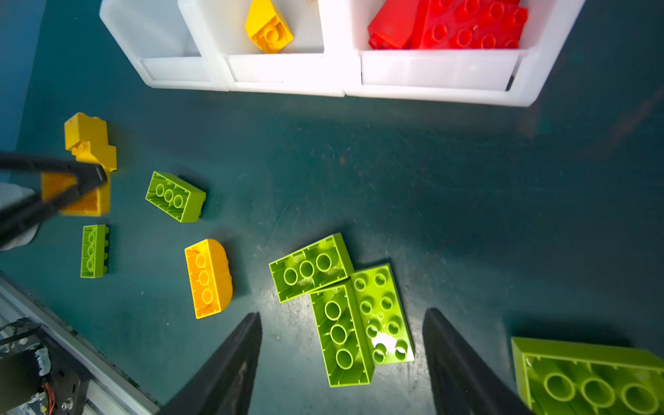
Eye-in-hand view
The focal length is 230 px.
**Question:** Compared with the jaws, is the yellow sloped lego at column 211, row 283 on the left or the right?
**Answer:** left

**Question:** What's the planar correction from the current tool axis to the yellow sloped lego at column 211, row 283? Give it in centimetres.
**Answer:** 11.5 centimetres to the left, then 8.7 centimetres down

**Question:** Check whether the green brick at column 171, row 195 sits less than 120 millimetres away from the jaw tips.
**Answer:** no

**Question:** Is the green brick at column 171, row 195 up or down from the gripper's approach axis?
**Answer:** down

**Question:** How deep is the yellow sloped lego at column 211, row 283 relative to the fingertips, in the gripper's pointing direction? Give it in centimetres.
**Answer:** 10.3 centimetres

